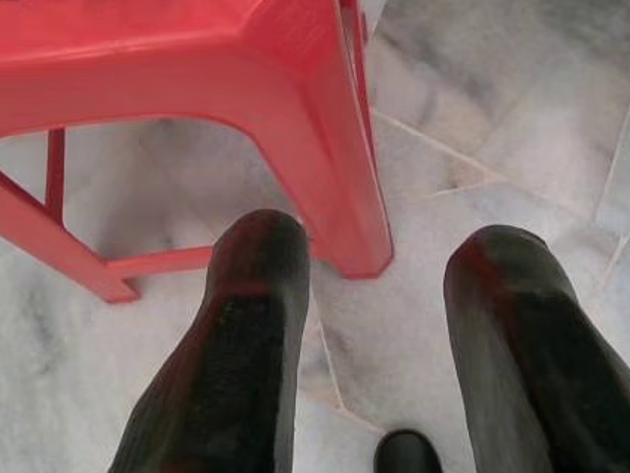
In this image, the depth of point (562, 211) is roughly 0.67 m.
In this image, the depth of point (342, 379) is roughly 0.65 m.
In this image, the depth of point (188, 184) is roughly 0.71 m.
